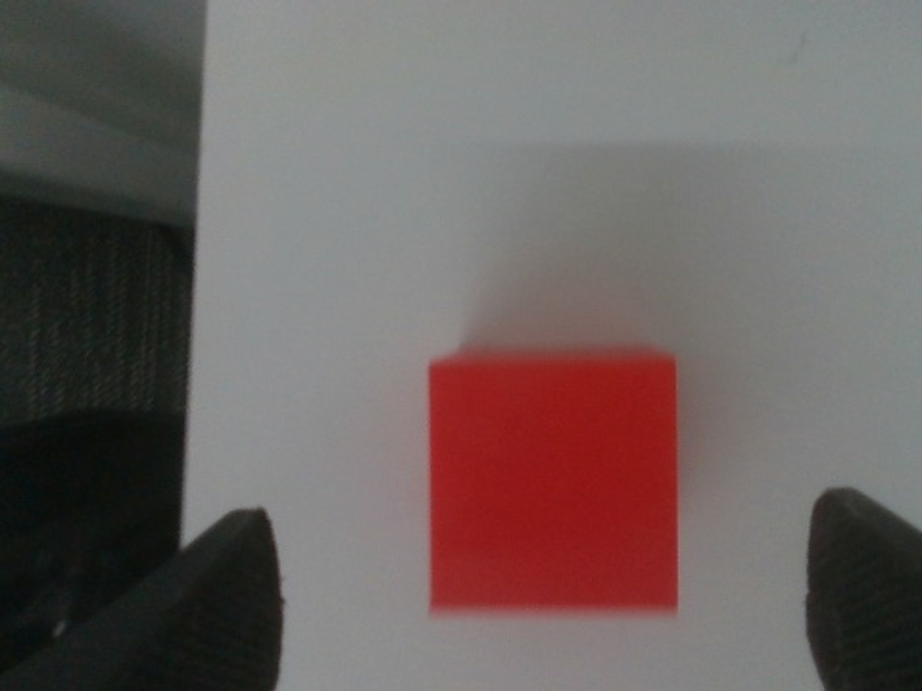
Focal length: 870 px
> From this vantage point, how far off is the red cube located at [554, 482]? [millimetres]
173 mm
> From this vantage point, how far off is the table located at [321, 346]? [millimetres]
234 mm
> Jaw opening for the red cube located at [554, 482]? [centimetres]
4.9 cm
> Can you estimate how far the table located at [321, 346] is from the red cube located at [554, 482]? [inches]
3.5 in
